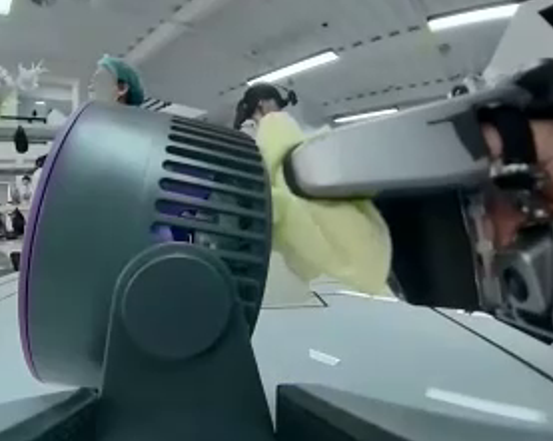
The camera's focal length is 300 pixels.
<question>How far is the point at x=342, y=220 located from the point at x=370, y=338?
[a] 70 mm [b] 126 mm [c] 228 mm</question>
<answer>c</answer>
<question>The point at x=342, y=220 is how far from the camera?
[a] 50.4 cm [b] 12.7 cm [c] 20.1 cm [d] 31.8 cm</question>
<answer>b</answer>
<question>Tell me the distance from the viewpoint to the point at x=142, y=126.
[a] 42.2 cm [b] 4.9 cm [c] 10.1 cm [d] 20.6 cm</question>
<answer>c</answer>
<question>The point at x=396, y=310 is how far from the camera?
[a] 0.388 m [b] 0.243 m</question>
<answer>a</answer>
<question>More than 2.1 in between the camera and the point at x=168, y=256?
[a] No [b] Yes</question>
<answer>b</answer>
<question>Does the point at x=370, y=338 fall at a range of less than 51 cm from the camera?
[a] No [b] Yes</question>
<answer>b</answer>
